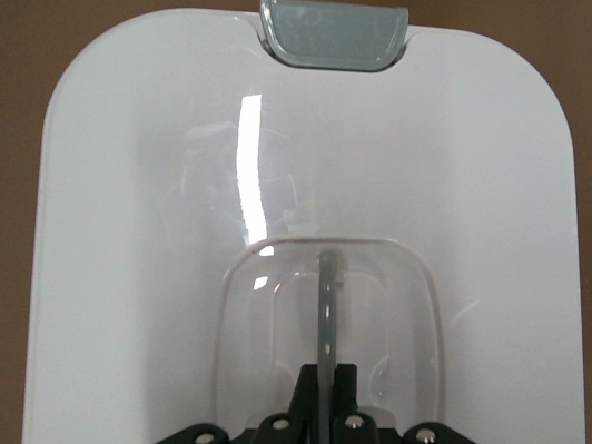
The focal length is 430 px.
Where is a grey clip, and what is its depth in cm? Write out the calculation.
Location: (309, 33)
Opposite edges: (263, 30), (403, 42)
Size in the image = sqrt((403 - 263)^2 + (42 - 30)^2) = 141 px
Real size ≈ 6.1 cm
Depth = focal length * real size / size in the image = 430 * 6.1 / 141 = 18.6 cm
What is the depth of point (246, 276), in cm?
18.4
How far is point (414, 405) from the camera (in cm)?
18.6
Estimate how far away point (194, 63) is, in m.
0.183
